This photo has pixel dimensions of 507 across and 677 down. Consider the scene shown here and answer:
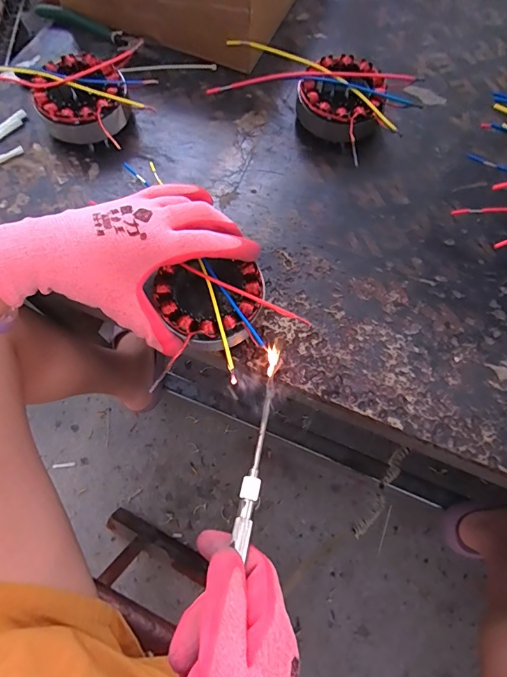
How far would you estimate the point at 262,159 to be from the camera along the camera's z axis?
1.350 feet

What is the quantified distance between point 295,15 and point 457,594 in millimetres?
947

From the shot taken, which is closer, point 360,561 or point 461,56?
point 461,56

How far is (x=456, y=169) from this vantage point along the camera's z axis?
410mm

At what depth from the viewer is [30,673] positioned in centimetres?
27.6

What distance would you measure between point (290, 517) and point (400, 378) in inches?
22.50

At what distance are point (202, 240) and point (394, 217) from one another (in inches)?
7.95

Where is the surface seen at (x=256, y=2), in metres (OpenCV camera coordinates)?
(0.003, -0.322, 0.393)

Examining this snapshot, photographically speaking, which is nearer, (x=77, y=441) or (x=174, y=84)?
(x=174, y=84)

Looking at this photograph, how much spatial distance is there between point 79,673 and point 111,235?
11.81 inches

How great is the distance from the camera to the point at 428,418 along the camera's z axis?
1.054 ft

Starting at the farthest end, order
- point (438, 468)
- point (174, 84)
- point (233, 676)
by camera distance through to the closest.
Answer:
point (438, 468) → point (174, 84) → point (233, 676)

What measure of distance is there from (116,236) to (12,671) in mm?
299

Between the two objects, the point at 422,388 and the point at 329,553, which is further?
the point at 329,553

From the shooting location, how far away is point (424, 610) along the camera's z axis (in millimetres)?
743

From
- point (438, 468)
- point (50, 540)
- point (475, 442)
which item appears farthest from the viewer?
point (438, 468)

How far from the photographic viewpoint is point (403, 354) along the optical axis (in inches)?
13.39

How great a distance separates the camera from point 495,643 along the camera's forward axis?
0.380 m

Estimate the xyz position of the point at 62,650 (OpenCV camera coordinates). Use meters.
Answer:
(-0.136, 0.222, 0.291)

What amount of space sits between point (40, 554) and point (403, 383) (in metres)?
0.341

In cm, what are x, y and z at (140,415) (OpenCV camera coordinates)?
(-24.1, 16.4, 87.0)

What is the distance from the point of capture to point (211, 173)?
0.403 meters

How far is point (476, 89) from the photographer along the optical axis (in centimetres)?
45.4
